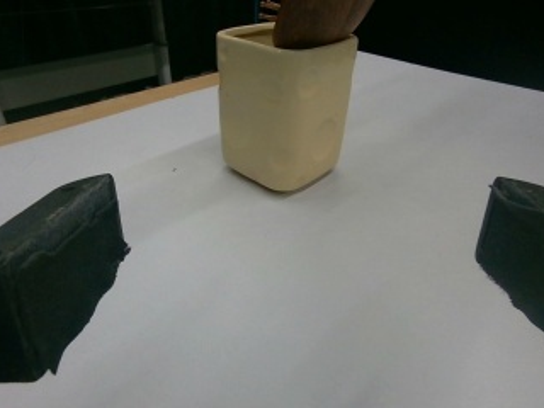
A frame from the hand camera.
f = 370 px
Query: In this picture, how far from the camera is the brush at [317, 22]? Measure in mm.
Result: 234
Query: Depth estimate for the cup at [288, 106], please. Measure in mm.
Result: 247
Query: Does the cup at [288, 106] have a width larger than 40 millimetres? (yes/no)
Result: Yes
